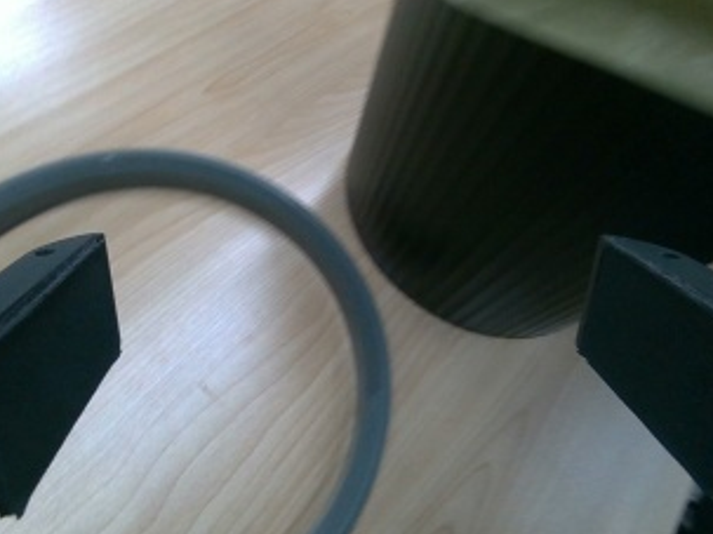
point x=502, y=128 depth value	7.5 in
range to the bin wall @ x=537, y=187	7.9 in
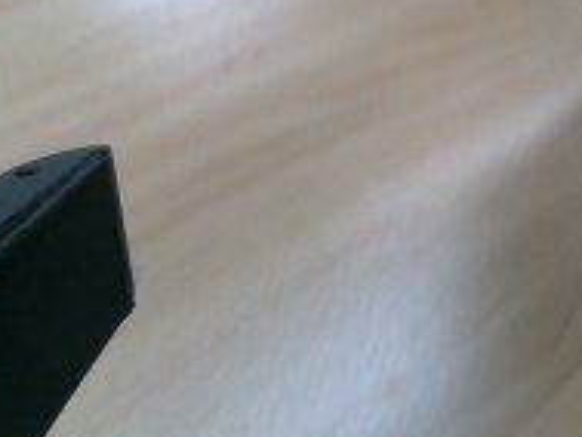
point x=4, y=78 depth value	9.5 in
range to the pale wooden tabletop @ x=275, y=96	8.8 in
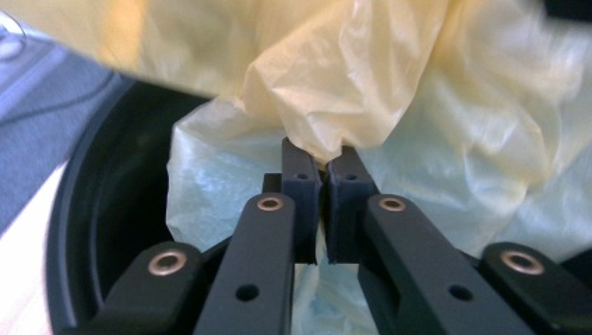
the bag @ x=335, y=91 depth value	4.0 in
range to point x=35, y=91	54.5 in
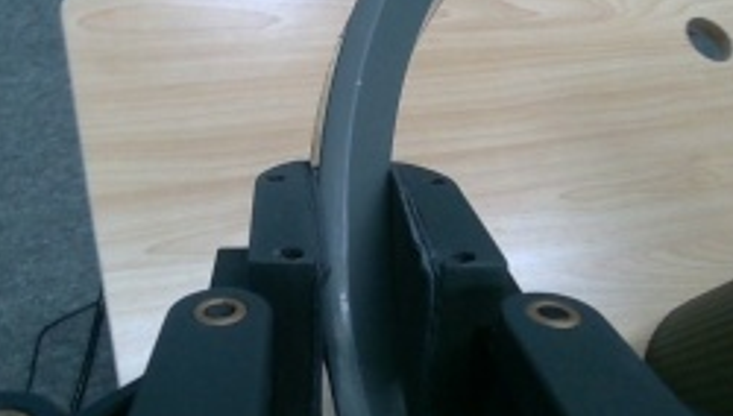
point x=599, y=194 depth value	19.3 in
range to point x=268, y=7	18.6 in
